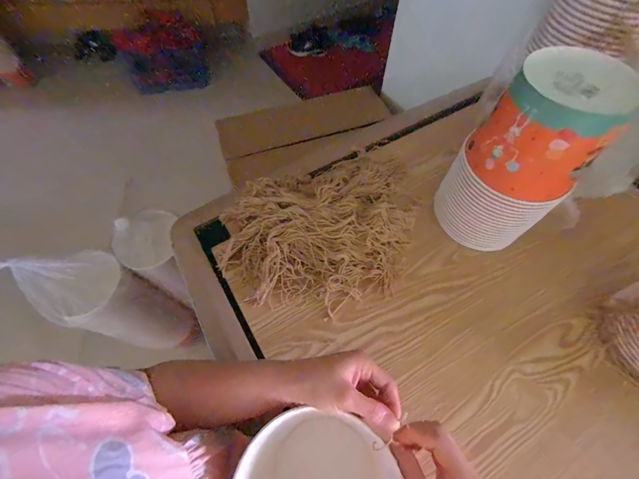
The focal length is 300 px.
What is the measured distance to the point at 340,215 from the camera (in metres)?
0.506

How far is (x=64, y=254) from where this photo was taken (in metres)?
0.617

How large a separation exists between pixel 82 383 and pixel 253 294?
10.31 inches

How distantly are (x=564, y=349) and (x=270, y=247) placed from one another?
0.482 metres

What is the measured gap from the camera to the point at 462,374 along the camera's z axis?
452 mm

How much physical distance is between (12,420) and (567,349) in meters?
0.636

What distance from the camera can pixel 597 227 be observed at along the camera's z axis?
2.116 ft

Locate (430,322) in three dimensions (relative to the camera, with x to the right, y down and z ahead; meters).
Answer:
(0.179, 0.134, 0.489)

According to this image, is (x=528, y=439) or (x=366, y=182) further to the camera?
(x=366, y=182)

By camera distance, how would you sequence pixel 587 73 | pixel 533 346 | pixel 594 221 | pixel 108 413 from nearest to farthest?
pixel 108 413
pixel 587 73
pixel 533 346
pixel 594 221

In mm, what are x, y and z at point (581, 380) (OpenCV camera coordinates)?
(388, 209, 449)

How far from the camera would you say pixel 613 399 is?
443mm

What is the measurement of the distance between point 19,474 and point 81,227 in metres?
0.549

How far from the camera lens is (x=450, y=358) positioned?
18.25 inches

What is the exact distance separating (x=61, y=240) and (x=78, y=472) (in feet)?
1.797

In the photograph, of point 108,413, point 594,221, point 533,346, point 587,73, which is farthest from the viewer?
point 594,221

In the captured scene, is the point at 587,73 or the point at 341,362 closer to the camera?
the point at 341,362

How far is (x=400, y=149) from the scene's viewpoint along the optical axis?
0.645 metres

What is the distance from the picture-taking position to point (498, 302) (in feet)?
1.653

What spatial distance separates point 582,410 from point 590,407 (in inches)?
0.57

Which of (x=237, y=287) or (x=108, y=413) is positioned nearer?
(x=108, y=413)

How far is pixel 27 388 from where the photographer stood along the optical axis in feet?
0.725

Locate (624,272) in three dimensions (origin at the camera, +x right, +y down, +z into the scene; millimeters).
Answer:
(617, 67, 614)
